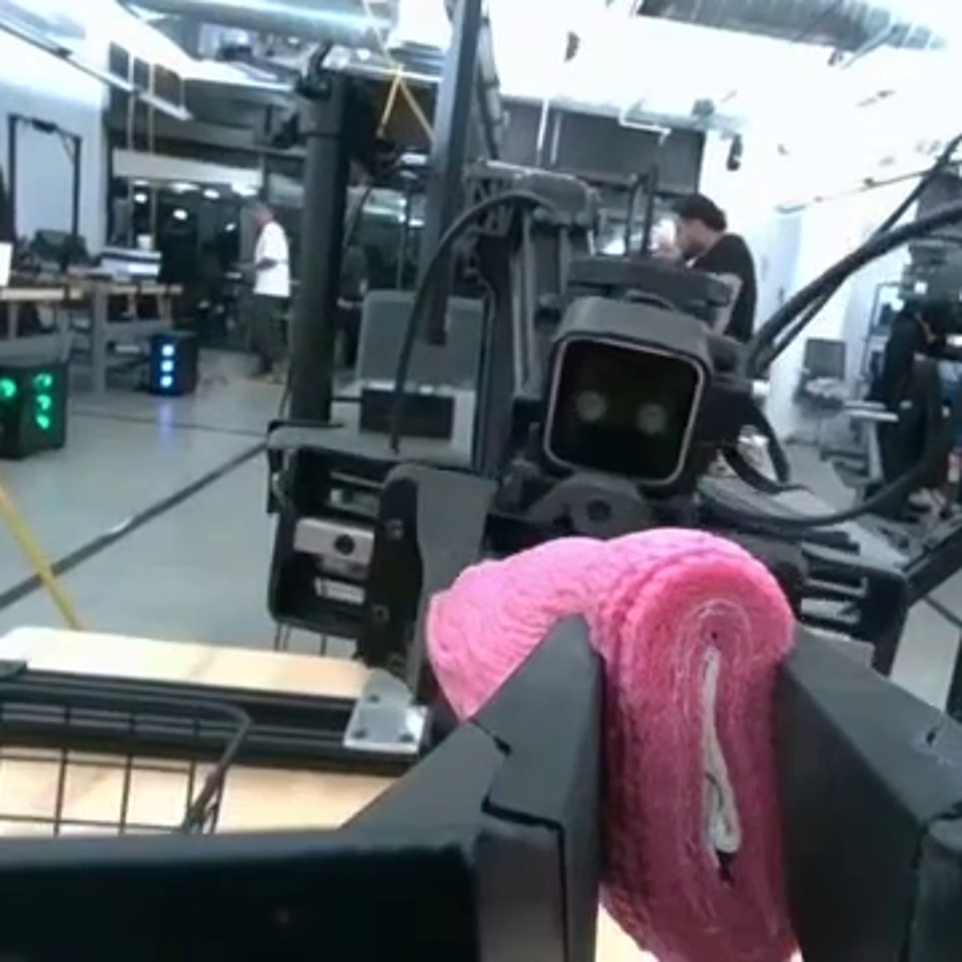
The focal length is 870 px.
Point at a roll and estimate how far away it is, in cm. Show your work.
Location: (637, 701)
Endpoints: (608, 541), (611, 912)
Apparent size = √((611 − 608)² + (912 − 541)²) = 371 px
Real size ≈ 4.1 cm
Distance from the camera = focal length × real size ÷ apparent size = 870 × 4.1 ÷ 371 = 9.6 cm
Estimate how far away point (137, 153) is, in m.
5.227
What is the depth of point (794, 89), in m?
5.042
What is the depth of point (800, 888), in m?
0.082
